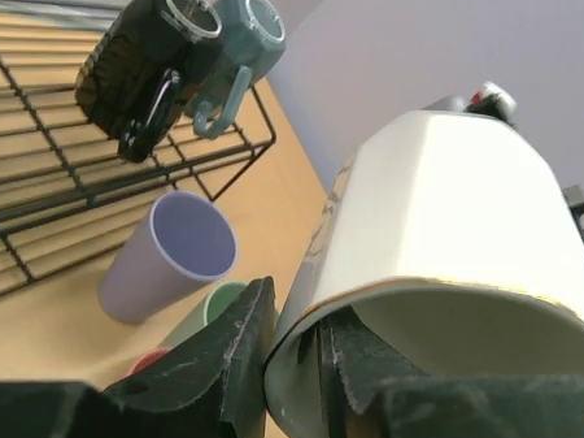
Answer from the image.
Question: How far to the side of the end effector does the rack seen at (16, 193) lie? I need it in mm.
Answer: left 273 mm

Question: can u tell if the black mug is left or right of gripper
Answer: left

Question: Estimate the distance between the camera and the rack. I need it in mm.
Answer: approximately 472 mm

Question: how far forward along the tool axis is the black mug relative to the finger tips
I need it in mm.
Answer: approximately 242 mm

